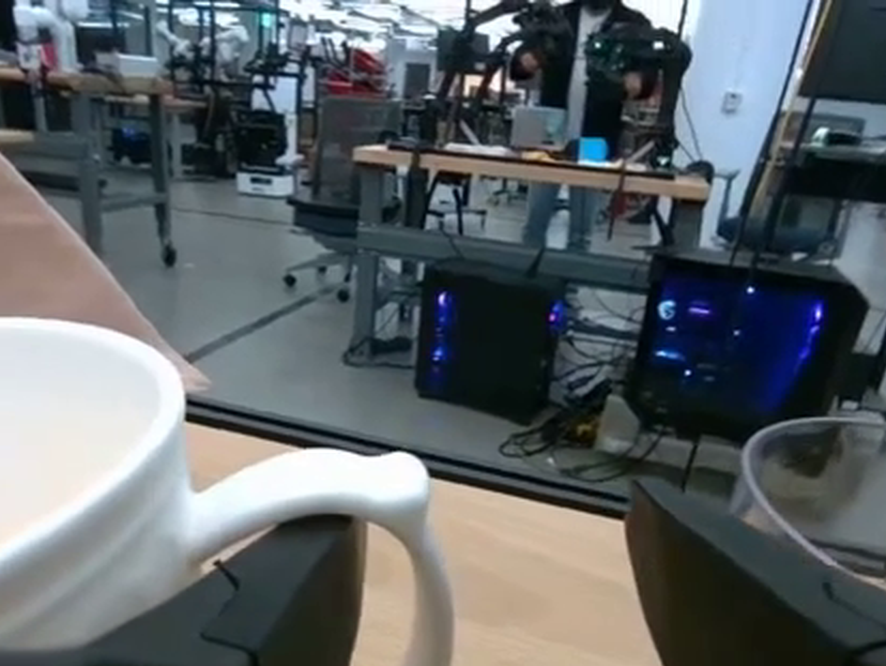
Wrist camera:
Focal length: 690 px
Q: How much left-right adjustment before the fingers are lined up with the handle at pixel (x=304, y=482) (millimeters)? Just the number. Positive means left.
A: +26
